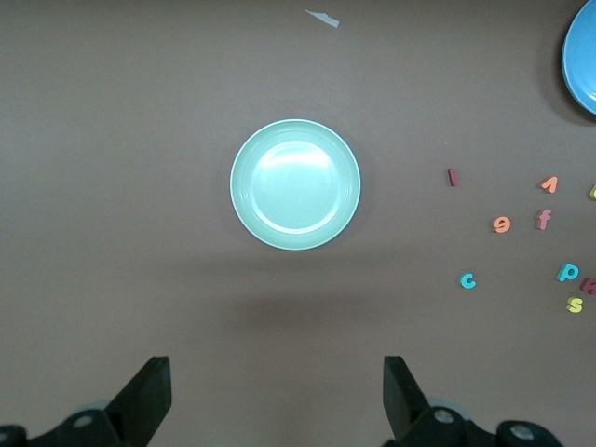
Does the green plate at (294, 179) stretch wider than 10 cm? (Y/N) Y.
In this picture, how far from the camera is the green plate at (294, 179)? 565 mm.
